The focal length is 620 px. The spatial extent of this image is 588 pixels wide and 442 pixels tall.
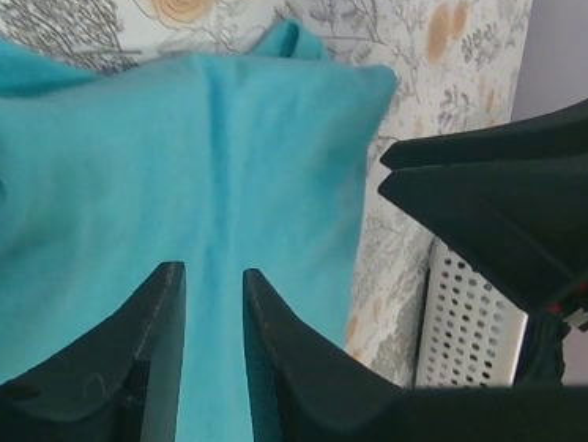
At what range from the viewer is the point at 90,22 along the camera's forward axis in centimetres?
18.0

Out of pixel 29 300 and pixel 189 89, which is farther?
pixel 189 89

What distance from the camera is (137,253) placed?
7.66 inches

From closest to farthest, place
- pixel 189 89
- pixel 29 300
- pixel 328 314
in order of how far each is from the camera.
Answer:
pixel 29 300, pixel 189 89, pixel 328 314

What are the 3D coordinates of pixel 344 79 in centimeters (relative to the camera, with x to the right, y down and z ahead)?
(2.2, -6.4, 28.5)

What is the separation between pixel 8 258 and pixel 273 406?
10.8 cm

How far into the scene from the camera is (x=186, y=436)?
0.237m

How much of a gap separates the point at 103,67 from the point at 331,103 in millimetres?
118

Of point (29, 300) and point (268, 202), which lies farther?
point (268, 202)

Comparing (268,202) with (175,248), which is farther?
(268,202)

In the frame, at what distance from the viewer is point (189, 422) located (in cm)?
23.7

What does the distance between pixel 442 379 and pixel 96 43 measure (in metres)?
0.474

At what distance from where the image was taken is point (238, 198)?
23.8 centimetres

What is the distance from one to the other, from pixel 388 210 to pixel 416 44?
11.1 centimetres

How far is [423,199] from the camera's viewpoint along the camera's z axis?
261 millimetres

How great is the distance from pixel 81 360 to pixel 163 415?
0.053 ft

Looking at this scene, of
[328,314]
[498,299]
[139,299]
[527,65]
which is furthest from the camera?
[527,65]

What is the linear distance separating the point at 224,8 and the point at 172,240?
0.092 metres

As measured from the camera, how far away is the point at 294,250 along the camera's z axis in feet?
0.923

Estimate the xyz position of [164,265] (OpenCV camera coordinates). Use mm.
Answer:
(-29, 10, 137)

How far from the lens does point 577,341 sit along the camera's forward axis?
0.764 m

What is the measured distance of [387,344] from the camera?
20.31 inches

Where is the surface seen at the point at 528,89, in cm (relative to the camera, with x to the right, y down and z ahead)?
(24.8, -14.1, 68.8)
